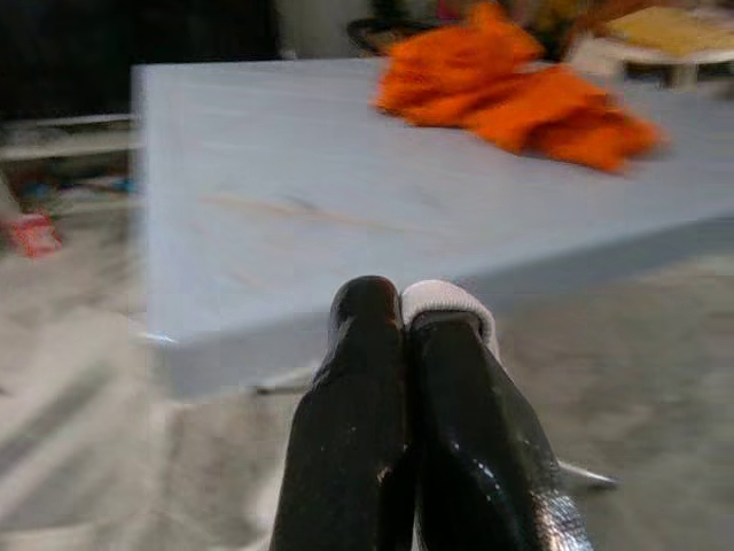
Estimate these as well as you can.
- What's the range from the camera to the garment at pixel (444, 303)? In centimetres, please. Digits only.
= 8.5
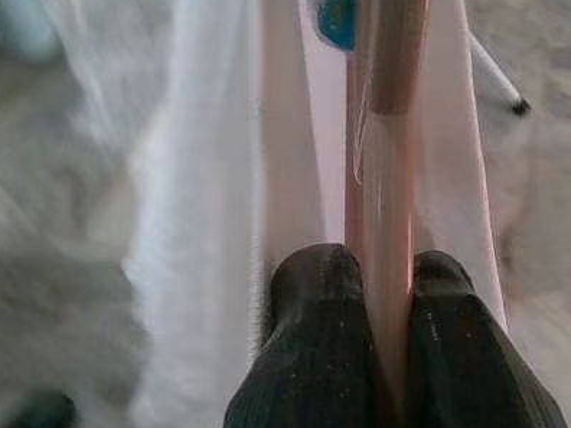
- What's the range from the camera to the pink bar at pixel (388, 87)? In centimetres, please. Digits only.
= 7.7
